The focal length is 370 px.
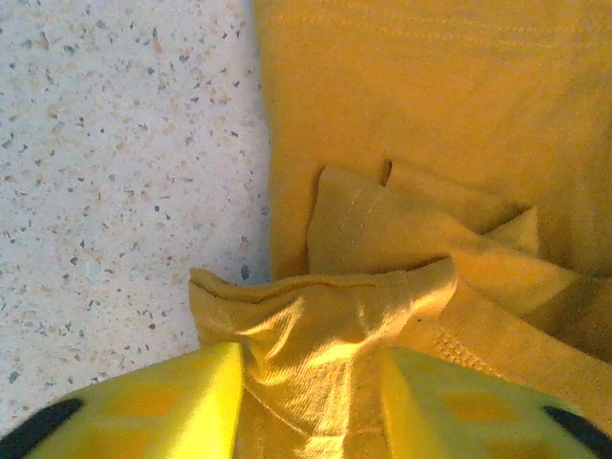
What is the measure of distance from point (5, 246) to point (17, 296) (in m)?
0.019

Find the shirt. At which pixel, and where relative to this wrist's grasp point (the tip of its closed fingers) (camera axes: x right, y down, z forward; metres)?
(344, 105), offset (0.014, -0.082, 0.051)

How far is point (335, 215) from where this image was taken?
0.135 meters

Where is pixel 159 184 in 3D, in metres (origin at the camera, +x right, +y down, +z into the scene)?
(-0.056, -0.017, 0.141)

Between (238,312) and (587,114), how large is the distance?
0.161 metres

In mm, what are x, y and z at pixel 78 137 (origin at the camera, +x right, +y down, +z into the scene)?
(-85, -34, 138)

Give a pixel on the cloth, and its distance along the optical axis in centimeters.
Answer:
[316,316], 11.2 centimeters

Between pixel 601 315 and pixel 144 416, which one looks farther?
pixel 601 315

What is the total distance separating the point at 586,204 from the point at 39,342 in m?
0.223

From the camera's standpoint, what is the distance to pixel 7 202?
137 millimetres

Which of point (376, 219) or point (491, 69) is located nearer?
point (376, 219)

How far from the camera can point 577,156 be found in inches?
5.93

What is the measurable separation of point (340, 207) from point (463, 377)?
0.245 ft

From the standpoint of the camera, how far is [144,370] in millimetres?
75

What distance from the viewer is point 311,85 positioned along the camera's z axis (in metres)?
0.144

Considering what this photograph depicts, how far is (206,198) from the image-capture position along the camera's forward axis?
143mm

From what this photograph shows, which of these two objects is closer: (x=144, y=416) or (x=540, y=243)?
(x=144, y=416)

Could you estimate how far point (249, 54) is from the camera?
0.142 metres

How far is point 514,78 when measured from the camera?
0.496 feet
